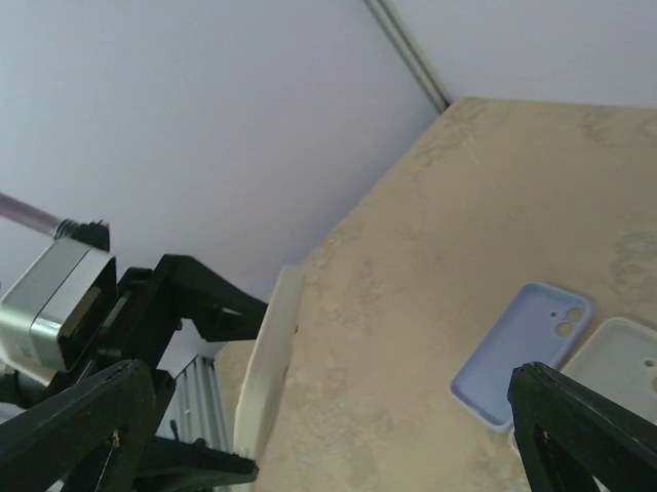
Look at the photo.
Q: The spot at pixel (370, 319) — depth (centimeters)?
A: 56.9 centimeters
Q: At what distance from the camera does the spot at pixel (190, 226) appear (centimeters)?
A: 73.4 centimeters
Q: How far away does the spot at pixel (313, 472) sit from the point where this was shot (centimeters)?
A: 47.3 centimeters
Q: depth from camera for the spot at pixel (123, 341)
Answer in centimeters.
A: 20.1 centimeters
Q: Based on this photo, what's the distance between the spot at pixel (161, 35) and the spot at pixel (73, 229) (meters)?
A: 0.560 meters
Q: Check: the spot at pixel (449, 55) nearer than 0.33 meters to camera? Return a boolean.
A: false
